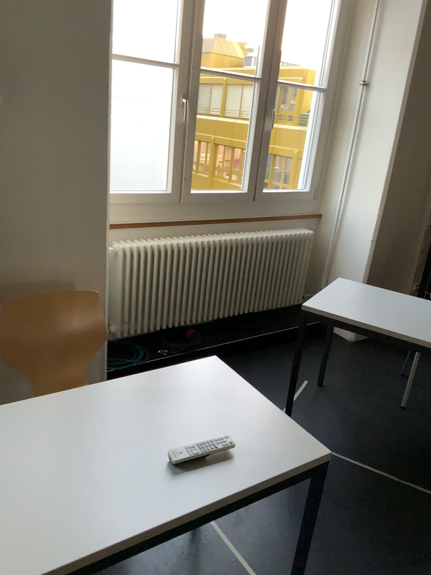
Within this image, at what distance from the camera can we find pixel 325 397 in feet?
9.68

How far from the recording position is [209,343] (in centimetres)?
327

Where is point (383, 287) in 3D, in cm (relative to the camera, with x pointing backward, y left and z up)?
(-380, -135, -5)

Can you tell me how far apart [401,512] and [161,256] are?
1863mm

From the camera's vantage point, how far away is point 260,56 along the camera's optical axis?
314 cm

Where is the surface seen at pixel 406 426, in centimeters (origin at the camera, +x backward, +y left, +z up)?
(-270, -108, -82)

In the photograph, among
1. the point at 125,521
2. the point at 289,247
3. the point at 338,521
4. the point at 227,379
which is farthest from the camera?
the point at 289,247

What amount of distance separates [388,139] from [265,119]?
0.87 meters

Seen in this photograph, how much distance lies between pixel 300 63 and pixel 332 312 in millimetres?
2457

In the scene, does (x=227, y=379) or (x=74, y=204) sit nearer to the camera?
(x=227, y=379)

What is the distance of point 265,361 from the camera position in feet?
10.6

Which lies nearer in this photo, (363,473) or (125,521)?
(125,521)

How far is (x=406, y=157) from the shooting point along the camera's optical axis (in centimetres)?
333

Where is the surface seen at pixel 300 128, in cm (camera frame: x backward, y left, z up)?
(-400, -72, 128)

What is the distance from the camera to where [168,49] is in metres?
2.73

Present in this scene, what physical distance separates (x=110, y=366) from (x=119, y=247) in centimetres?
72

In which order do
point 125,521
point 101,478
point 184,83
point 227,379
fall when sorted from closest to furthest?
point 125,521, point 101,478, point 227,379, point 184,83

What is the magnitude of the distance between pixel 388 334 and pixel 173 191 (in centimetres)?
159

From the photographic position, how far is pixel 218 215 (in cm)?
326

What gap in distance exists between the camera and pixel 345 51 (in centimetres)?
339

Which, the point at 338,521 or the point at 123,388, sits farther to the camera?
the point at 338,521

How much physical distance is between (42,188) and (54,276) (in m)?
0.40

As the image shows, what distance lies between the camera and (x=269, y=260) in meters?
3.51
